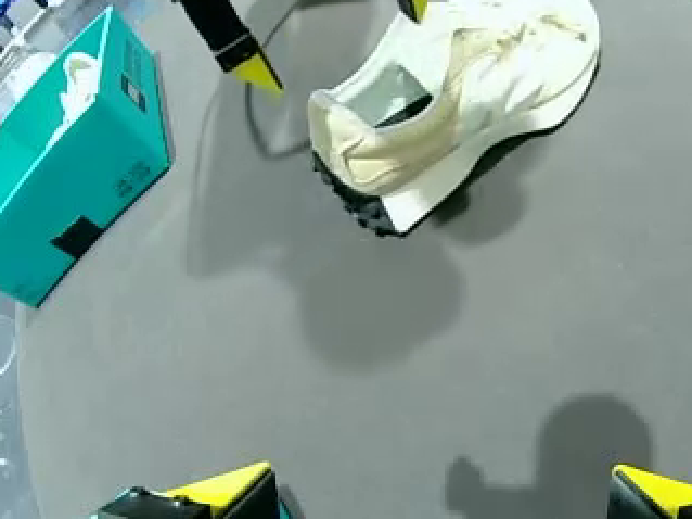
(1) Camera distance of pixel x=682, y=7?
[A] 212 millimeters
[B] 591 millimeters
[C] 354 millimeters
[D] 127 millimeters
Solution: [C]
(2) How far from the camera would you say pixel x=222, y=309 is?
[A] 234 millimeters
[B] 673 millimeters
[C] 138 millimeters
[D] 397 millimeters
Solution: [D]
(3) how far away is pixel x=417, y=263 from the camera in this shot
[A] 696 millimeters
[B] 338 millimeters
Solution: [B]
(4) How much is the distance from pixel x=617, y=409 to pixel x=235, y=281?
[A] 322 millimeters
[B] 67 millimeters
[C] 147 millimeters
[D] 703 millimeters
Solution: [A]
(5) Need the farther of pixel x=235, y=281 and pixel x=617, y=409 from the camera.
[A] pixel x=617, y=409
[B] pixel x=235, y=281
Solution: [B]
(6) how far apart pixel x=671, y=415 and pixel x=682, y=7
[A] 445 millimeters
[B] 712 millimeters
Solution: [A]
